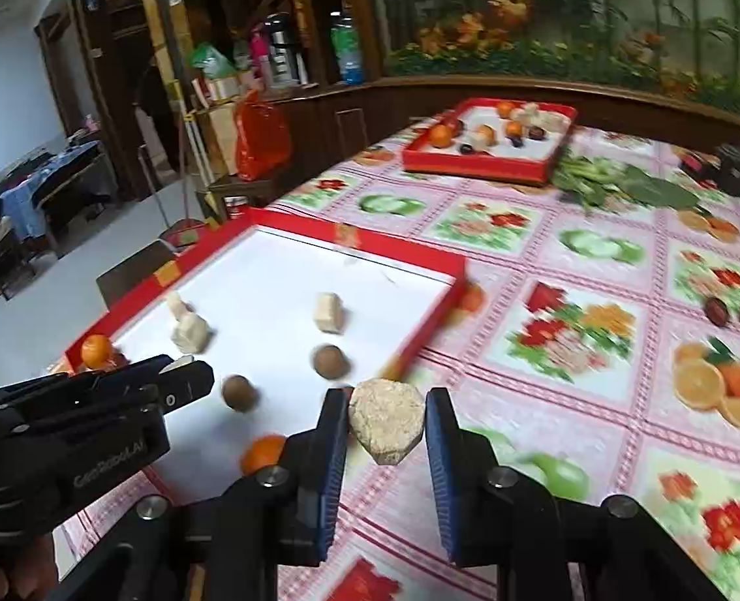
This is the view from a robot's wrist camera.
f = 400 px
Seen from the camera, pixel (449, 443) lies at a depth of 86 millimeters.
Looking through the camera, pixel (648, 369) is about 191 millimeters away.
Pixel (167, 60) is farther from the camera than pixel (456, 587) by 1409 millimeters.
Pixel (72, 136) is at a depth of 2914 millimeters.
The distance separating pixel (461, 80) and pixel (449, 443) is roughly 1216 millimeters.
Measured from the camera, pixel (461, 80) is 1053 millimeters away.
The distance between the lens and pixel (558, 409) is 187 millimeters.
